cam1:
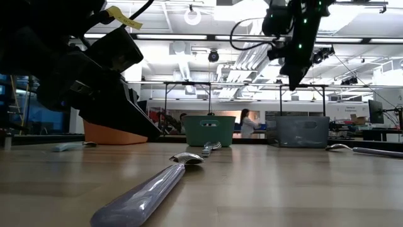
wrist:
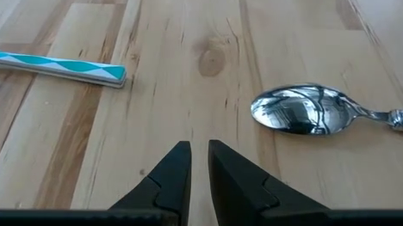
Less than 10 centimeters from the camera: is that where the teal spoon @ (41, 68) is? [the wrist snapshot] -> no
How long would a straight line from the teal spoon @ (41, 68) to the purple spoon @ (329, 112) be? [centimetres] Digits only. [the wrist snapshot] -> 16.6
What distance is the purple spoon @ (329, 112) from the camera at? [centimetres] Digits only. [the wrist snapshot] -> 15.5
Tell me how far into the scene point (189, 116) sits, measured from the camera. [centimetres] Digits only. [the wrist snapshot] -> 15.6
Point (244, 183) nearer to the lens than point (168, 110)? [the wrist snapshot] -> yes
